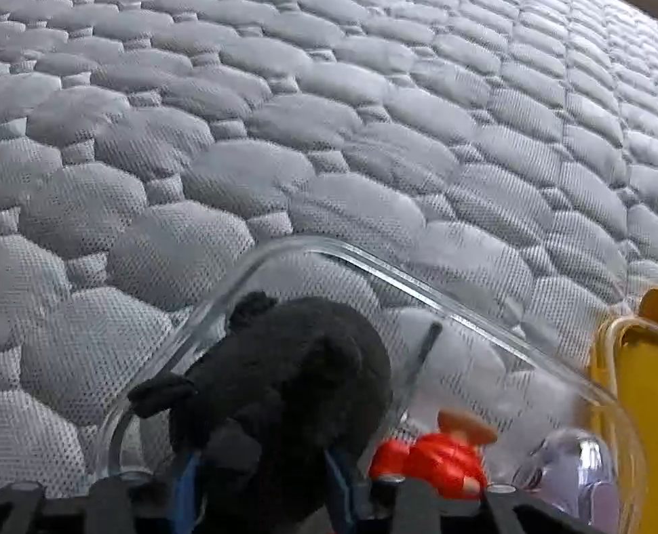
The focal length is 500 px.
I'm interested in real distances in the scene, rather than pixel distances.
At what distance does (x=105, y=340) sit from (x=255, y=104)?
0.678ft

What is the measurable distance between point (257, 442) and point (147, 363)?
112mm

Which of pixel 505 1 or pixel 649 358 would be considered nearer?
pixel 649 358

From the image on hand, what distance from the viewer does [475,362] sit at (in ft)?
0.801

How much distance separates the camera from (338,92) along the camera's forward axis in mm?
375

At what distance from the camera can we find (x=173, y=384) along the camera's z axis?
0.128 meters

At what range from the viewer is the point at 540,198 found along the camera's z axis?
336 millimetres

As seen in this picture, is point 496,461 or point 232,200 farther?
point 232,200

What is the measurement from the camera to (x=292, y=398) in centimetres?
13.1

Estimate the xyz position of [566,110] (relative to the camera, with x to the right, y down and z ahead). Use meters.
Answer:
(0.231, -0.155, 0.433)

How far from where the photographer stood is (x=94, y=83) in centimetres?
34.9

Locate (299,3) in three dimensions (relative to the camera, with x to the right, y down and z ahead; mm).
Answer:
(-22, -278, 479)

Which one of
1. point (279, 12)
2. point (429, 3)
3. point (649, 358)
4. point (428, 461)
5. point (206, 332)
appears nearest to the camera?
point (428, 461)

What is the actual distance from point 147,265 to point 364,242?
11.7cm

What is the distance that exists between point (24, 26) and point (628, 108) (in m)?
0.648

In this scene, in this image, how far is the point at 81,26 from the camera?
0.417 m

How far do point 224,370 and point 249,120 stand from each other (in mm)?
245

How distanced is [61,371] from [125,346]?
0.108 feet

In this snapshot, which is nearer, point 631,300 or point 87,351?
point 87,351

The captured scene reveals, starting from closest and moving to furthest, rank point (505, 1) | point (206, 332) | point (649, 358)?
point (206, 332) < point (649, 358) < point (505, 1)

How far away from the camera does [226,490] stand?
0.122m

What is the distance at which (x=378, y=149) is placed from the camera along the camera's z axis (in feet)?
1.100

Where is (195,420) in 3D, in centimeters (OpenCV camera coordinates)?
(-3.5, 4.0, 12.6)
